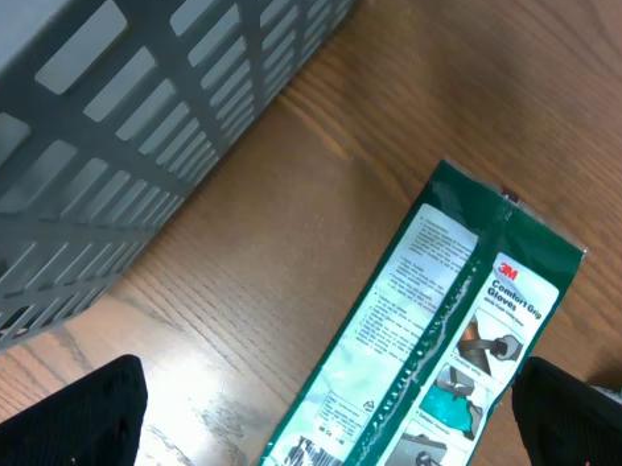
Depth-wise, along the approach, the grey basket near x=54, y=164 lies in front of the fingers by 5.0 cm.
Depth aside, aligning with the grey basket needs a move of 7.9 cm left and 3.4 cm up.
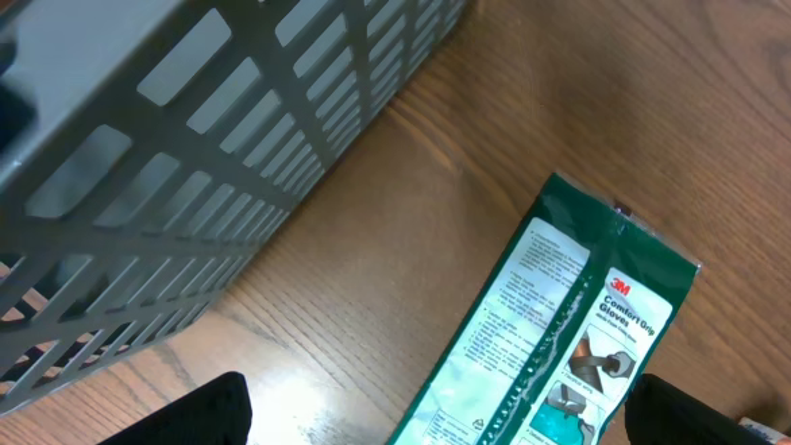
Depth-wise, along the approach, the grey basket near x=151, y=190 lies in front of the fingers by 5.1 cm.
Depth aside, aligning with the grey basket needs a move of 8.3 cm left and 3.0 cm up.
